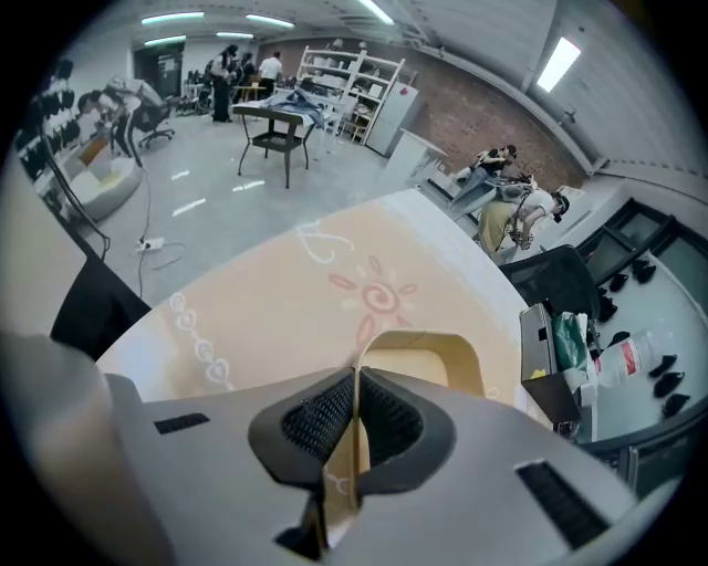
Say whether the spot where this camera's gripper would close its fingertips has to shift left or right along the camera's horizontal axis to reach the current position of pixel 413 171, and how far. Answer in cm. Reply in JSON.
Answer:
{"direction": "right", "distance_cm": 117.5}

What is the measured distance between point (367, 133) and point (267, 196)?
398.1 centimetres

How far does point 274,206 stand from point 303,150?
6.242 ft

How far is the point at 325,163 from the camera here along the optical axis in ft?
8.50

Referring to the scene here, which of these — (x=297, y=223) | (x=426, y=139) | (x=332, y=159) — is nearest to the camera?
(x=297, y=223)

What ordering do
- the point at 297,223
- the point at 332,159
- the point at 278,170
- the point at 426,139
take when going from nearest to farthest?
the point at 297,223, the point at 278,170, the point at 332,159, the point at 426,139

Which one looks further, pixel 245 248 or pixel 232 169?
pixel 232 169

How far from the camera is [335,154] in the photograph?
2966 mm

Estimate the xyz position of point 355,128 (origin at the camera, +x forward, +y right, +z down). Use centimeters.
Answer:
(357.5, -2.5, -423.6)

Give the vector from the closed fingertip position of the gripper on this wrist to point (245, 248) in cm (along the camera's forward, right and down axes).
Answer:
(119.9, -97.6, -37.8)

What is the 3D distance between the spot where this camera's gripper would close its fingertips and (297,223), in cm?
180.6

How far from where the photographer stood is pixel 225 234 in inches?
50.62

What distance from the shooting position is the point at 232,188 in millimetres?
1576

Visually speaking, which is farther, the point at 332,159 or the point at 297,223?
the point at 332,159

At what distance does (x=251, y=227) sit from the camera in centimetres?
143.0

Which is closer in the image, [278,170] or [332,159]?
[278,170]

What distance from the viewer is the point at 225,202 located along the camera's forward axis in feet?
4.74

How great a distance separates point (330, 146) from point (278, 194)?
7.627 feet

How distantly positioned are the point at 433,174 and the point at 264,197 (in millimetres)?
4490

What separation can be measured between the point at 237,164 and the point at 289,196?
3.726 ft

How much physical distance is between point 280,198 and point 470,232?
3.99 metres

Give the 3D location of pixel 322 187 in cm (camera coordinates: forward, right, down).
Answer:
(215.1, -48.1, -137.9)

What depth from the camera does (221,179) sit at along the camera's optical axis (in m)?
1.58

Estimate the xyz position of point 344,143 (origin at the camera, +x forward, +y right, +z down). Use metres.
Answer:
(3.568, -0.309, -3.663)

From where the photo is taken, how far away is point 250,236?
1.38 m

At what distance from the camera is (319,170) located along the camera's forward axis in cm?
236.8
